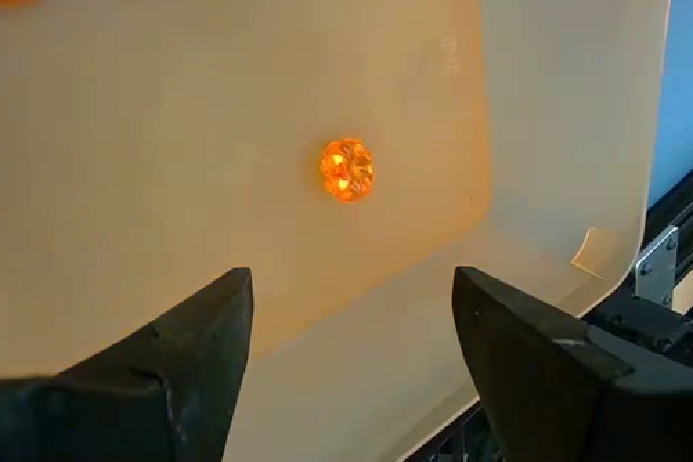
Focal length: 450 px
Give me the depth of the orange trinket at (346, 169).
(1) 16.9cm
(2) 24.0cm
(1) 16.9cm
Ignore everything else; how wide is the orange trinket at (346, 169)?
2.1cm
